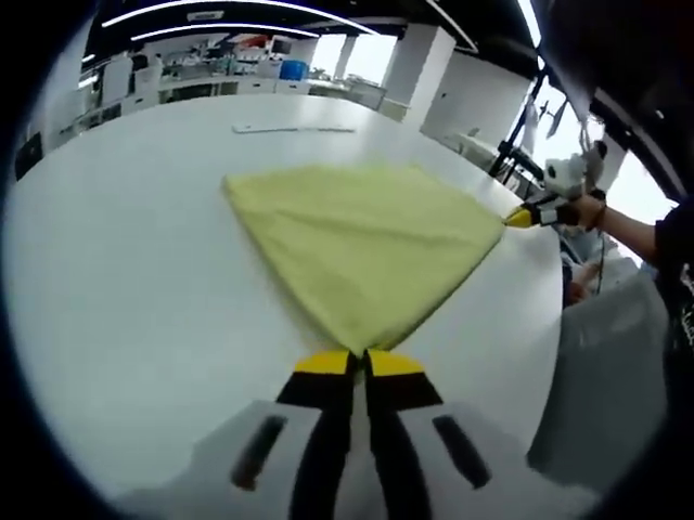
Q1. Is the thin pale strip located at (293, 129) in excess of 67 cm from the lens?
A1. No.

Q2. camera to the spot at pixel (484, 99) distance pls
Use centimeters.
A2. 343.3 cm.

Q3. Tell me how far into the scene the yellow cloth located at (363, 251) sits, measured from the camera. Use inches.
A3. 7.7 in.

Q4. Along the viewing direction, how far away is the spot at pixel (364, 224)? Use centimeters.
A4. 22.0 cm.

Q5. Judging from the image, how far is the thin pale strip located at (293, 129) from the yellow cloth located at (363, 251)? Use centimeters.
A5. 36.3 cm.

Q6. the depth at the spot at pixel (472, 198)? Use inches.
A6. 15.3 in.

